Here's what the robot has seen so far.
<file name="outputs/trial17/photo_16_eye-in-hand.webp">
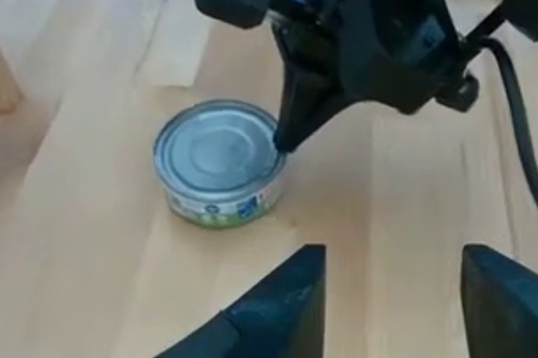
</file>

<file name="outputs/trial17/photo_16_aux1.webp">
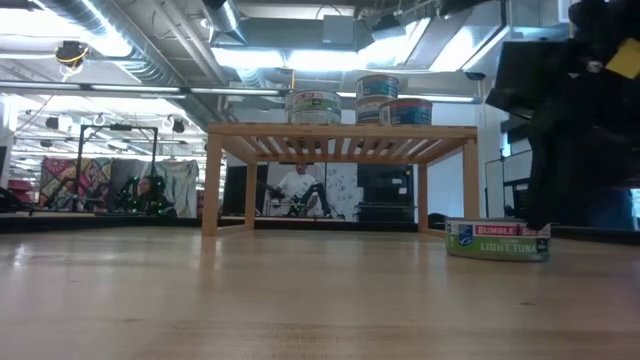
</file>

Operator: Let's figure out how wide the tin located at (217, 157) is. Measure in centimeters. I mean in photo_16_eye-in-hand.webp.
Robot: About 7.2 centimetres
